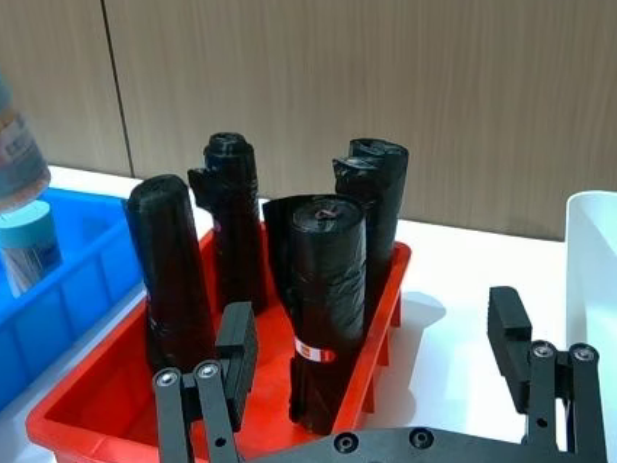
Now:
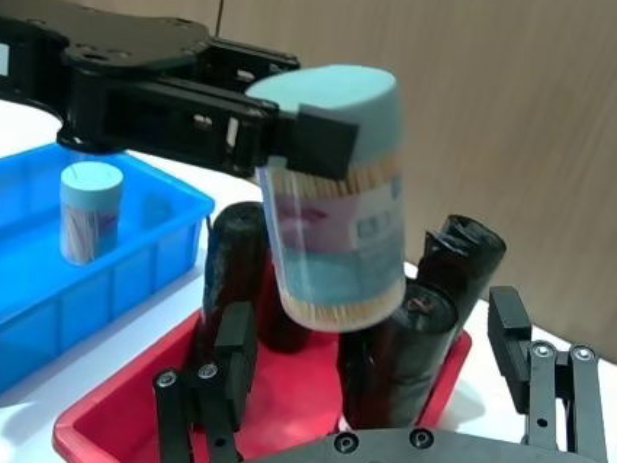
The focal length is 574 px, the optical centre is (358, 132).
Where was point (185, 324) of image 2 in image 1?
[136, 309]
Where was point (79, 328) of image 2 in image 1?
[43, 351]
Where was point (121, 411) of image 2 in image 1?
[94, 398]
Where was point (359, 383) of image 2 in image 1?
[298, 300]
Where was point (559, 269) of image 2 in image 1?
[483, 171]
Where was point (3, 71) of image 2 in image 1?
out of view
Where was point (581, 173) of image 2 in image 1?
[473, 78]
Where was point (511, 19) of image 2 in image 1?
out of view
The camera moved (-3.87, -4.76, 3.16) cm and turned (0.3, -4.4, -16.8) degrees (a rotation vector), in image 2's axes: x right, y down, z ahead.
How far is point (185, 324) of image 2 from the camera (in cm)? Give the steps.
Match in image 1: (136, 309)
Lens distortion: small
Corrected for the turn = (136, 309) rotated by (-0.3, 4.4, 16.8) degrees = (144, 244)
Shift in y = 244 - 324 = -80 px
Pixels from centre = 244 - 132 = 112 px
Depth = (focal length · move down - pixels from centre · move ahead) / shift = (574 · (-4.76) - 112 · 3.16) / (-80) = (-2732.24 - 353.92) / (-80) = -3086.16 / (-80) = 38.6 cm
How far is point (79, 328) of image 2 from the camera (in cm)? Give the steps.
Match in image 1: (43, 351)
Lens distortion: small
Corrected for the turn = (43, 351) rotated by (-0.3, 4.4, 16.8) degrees = (50, 255)
Shift in y = 255 - 328 = -73 px
Pixels from centre = 255 - 132 = 123 px
Depth = (focal length · move down - pixels from centre · move ahead) / shift = (574 · (-4.76) - 123 · 3.16) / (-73) = (-2732.24 - 388.68) / (-73) = -3120.92 / (-73) = 42.8 cm
